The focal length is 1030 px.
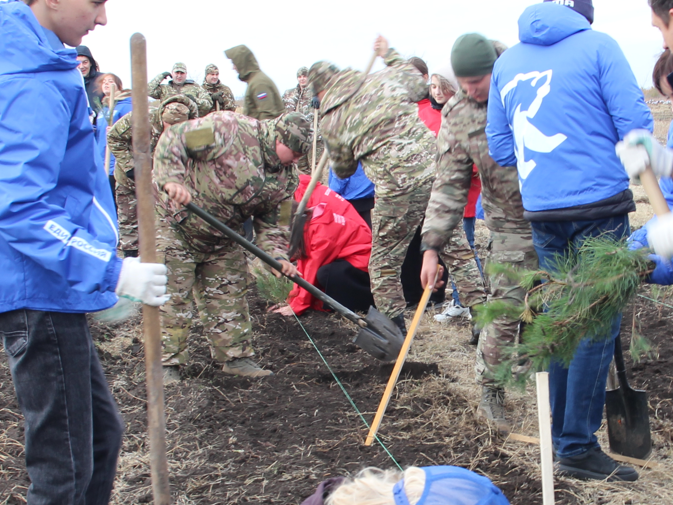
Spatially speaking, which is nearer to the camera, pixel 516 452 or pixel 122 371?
pixel 516 452

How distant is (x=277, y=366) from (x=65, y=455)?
431 cm

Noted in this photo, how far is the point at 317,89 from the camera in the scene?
9023 millimetres

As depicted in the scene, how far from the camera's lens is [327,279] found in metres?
8.41

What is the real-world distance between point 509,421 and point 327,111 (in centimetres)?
302

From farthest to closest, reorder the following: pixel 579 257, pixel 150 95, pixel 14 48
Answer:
pixel 150 95 > pixel 579 257 > pixel 14 48

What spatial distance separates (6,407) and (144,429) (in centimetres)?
106

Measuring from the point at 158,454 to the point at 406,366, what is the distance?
3856 mm

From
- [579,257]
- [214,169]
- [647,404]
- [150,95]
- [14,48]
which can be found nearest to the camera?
[14,48]

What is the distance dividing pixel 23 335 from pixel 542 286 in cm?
175

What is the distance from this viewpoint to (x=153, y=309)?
324 cm

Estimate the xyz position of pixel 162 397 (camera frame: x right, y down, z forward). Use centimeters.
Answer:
(-56, 48, 345)

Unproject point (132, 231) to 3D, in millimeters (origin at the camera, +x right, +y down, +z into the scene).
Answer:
(-1929, -183, 10299)

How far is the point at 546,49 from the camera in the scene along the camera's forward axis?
4797 mm

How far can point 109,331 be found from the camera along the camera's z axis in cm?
906

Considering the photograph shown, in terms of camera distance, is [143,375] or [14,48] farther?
[143,375]

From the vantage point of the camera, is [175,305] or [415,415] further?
[175,305]

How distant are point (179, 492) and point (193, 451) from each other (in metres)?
0.65

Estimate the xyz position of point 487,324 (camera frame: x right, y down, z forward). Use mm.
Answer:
(717, 338, 4806)

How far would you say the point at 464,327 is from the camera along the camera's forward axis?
328 inches

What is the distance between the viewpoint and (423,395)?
6424 mm

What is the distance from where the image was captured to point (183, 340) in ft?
23.6

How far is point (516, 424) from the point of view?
584 centimetres
